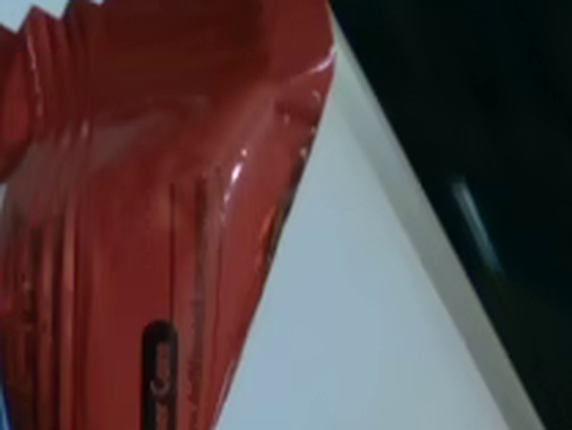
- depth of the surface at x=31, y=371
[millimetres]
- About 69 mm from the camera.
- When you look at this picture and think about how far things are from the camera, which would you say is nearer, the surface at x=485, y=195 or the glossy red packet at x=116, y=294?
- The glossy red packet at x=116, y=294 is closer to the camera.
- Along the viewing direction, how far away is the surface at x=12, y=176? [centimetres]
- Its depth is about 7.2 cm.
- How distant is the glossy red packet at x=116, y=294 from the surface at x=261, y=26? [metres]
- About 0.027 m, straight-line.
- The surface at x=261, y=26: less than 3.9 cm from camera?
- Nope
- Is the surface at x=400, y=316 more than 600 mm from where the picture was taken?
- Nope
